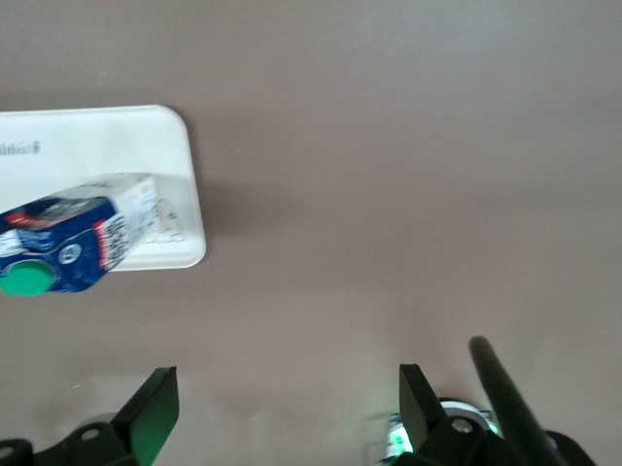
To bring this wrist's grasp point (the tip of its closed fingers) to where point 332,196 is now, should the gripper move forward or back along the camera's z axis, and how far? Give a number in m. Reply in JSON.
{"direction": "forward", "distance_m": 0.342}

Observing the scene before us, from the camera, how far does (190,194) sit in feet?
1.63

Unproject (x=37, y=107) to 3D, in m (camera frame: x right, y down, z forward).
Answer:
(-0.335, -0.155, 0.452)

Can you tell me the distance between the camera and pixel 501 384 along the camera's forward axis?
0.14 m

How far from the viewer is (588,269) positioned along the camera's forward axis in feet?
1.83

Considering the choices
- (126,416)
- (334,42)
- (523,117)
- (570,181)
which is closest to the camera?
(126,416)

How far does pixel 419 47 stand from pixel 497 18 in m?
0.09

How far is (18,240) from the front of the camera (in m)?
0.30

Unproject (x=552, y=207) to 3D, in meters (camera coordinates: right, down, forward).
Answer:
(0.331, -0.038, 0.517)

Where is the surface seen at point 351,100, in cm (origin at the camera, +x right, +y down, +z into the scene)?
(4.6, -16.3, 45.5)

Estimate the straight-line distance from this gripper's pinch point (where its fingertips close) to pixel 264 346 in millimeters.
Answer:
467

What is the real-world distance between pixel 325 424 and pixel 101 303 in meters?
0.44

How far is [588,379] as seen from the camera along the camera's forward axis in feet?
2.14

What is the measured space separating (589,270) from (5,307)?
0.89 metres

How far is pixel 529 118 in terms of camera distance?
1.533 feet

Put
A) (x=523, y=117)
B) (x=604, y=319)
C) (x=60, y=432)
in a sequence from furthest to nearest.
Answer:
(x=60, y=432) → (x=604, y=319) → (x=523, y=117)

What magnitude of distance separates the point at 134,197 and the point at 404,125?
0.34 m

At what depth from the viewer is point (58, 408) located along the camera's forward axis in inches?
26.07

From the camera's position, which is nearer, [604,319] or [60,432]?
[604,319]

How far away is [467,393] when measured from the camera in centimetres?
66.2

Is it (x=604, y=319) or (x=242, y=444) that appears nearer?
(x=604, y=319)

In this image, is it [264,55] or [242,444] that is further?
[242,444]

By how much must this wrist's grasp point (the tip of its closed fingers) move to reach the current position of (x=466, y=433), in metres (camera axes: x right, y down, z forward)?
(0.052, -0.006, -0.064)

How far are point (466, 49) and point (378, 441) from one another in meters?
0.67

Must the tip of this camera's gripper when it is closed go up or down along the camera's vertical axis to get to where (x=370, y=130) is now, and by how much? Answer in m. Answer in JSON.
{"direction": "up", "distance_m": 0.190}

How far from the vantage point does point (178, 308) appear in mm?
577

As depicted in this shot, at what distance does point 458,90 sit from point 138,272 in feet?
1.64
